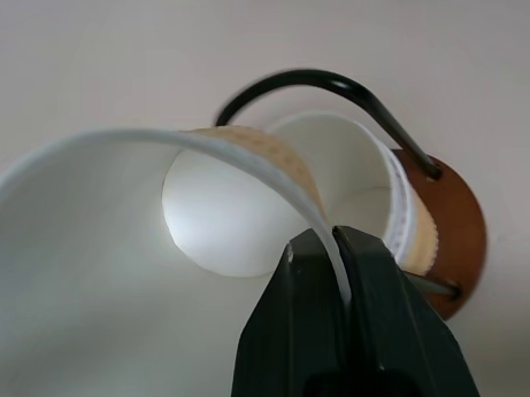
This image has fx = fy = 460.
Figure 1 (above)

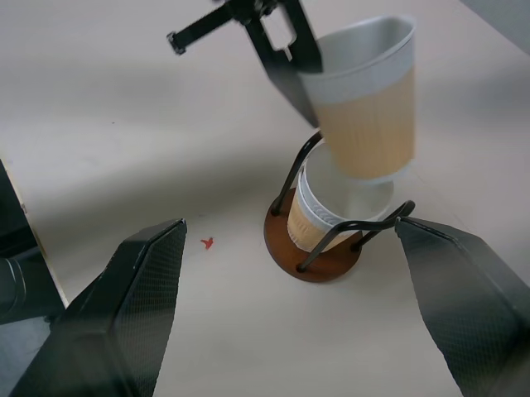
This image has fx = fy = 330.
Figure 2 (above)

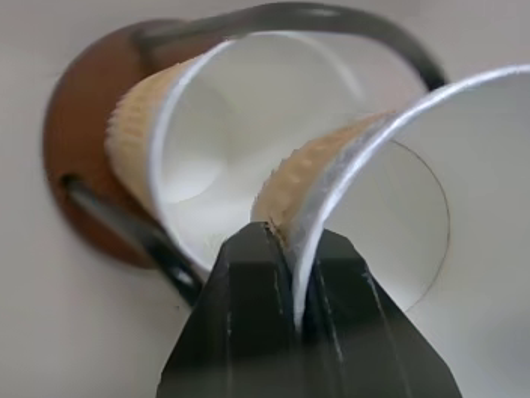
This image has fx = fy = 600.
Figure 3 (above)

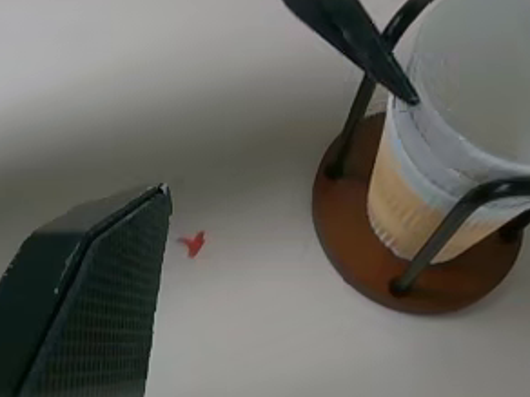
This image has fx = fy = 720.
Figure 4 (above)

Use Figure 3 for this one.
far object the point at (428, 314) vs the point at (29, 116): The point at (29, 116)
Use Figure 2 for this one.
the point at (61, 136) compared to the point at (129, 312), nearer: The point at (129, 312)
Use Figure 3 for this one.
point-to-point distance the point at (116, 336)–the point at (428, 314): 15.9 cm
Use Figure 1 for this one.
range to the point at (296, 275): 7.0 cm
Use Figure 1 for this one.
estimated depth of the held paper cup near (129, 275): 12.7 cm
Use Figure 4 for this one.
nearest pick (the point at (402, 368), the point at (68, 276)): The point at (68, 276)
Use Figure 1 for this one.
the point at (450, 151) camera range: 24.6 cm
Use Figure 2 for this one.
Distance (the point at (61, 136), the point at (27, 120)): 4.2 cm
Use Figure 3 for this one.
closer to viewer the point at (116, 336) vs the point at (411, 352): The point at (411, 352)
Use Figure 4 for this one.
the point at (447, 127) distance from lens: 22.8 cm
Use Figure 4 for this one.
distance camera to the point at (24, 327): 6.7 cm
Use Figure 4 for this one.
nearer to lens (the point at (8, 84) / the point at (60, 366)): The point at (60, 366)
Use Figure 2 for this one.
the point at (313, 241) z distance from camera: 28.6 cm
